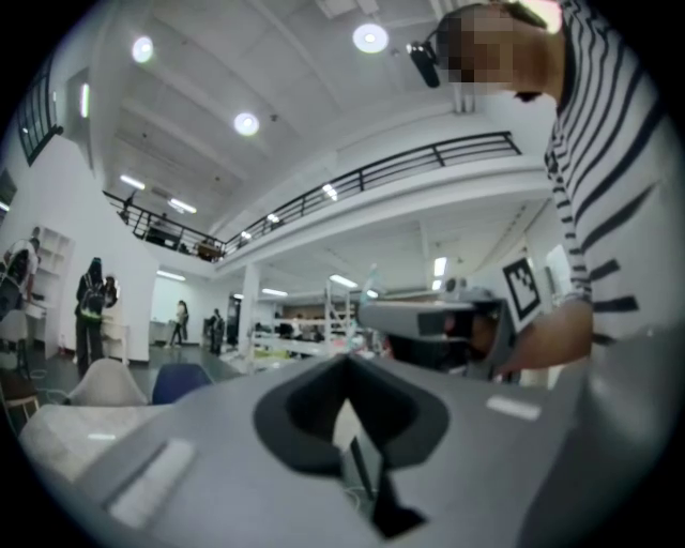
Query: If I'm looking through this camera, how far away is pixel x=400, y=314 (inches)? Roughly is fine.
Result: I'd say 5 in.
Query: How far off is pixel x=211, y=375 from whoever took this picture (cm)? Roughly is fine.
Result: Pixel x=211, y=375 sits about 228 cm away.
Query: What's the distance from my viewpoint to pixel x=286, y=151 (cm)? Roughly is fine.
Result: Close to 394 cm.
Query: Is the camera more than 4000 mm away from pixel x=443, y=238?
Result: nope
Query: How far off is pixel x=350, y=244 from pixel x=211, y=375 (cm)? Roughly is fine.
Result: 375 cm
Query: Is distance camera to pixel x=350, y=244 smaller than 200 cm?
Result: nope
